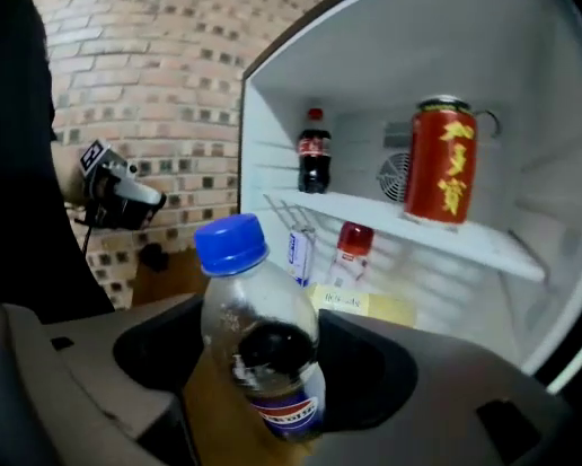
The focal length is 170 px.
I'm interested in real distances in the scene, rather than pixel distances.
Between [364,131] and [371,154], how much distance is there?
47mm

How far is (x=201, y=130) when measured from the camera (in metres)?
0.471

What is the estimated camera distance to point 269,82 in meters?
0.214

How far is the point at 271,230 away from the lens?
326 mm

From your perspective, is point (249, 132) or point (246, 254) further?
point (249, 132)

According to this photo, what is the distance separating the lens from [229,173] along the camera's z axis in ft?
1.883

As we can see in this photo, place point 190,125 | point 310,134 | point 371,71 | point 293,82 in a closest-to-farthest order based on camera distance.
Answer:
1. point 371,71
2. point 293,82
3. point 310,134
4. point 190,125

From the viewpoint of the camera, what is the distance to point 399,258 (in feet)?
0.918

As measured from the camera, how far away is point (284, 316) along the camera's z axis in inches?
3.40

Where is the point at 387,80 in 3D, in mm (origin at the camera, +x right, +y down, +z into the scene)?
(144, -208, 173)

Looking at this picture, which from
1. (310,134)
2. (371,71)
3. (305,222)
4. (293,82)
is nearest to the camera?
(371,71)

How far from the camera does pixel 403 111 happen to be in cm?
22.4

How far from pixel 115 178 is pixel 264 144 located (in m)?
0.253

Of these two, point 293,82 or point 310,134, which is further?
point 310,134

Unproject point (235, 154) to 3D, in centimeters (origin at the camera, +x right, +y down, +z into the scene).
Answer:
(-20.2, -29.1, 56.3)

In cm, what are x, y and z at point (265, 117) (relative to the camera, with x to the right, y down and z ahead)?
(-4.0, -19.9, 25.4)

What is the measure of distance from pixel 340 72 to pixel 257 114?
0.483ft

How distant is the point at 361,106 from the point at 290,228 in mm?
269

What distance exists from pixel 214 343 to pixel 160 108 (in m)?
0.657

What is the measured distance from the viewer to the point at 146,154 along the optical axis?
392mm

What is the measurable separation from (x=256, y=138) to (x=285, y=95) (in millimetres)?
97

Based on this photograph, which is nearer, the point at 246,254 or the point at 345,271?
the point at 246,254

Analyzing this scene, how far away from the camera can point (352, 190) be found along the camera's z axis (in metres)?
0.321
